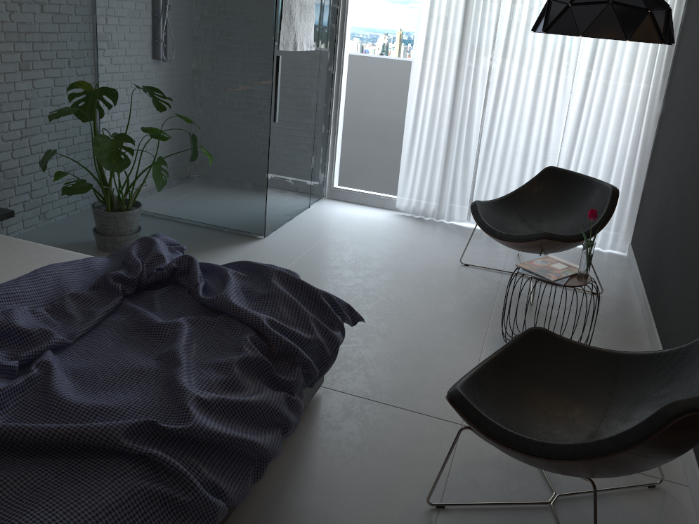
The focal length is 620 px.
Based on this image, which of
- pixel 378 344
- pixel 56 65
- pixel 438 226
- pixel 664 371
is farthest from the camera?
pixel 438 226

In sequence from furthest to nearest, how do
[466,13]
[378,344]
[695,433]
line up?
[466,13]
[378,344]
[695,433]

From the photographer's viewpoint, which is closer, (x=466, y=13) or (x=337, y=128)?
(x=466, y=13)

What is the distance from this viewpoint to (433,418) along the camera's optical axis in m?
2.65

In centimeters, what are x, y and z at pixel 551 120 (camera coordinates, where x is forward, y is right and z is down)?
(455, 151, -106)

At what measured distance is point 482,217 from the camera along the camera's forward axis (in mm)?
3980

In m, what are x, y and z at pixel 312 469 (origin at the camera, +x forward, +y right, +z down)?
(2.31, -0.13, 0.74)

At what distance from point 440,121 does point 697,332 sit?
2.73m

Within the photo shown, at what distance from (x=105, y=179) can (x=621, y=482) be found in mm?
3178

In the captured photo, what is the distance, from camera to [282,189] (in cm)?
454

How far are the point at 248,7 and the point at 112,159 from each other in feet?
4.46

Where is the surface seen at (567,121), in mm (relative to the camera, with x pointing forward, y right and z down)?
(4547, 1626, -1047)

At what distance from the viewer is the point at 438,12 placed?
4.56 meters

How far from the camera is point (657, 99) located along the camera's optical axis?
14.1 feet

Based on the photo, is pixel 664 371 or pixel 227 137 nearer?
pixel 664 371

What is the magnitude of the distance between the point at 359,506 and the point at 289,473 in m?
0.28

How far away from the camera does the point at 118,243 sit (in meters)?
3.93

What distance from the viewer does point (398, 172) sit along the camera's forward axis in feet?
17.2

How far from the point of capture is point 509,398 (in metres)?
2.29

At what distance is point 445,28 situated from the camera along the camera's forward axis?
456 centimetres

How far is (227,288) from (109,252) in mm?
2115

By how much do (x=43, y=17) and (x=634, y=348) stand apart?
4.05 m

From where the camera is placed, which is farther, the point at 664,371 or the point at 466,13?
the point at 466,13
